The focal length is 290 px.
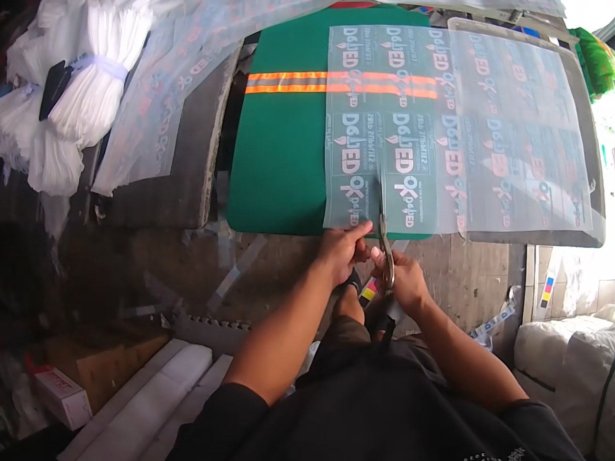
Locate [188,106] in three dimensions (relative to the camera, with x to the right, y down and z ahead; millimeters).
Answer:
(-300, -294, 623)

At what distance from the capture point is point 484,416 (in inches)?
9.42

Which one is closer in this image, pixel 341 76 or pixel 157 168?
pixel 341 76

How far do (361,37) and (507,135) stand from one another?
38.8 centimetres

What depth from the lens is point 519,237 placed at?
0.462 meters

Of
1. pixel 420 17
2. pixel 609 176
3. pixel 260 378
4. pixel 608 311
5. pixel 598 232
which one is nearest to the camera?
pixel 260 378

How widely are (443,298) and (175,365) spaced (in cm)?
136.2

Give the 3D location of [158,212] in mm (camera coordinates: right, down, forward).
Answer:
(-349, -42, 619)

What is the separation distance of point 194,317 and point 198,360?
0.750 feet

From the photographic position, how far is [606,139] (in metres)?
1.057

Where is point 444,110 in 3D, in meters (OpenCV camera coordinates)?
(0.264, -0.246, 0.505)

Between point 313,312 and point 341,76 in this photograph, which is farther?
point 341,76

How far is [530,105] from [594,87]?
2.469 ft

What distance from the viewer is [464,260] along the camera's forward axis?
1.215 m

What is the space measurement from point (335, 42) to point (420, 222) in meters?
0.442

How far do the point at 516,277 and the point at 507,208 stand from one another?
96.7cm

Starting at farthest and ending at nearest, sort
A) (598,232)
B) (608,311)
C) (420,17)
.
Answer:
(608,311) → (420,17) → (598,232)

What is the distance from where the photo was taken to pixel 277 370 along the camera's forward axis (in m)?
0.346

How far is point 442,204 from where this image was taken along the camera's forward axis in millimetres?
496

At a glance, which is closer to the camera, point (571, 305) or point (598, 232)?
point (598, 232)

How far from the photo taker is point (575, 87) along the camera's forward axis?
431 millimetres

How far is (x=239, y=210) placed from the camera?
0.568m

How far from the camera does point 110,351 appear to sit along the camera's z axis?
3.600ft
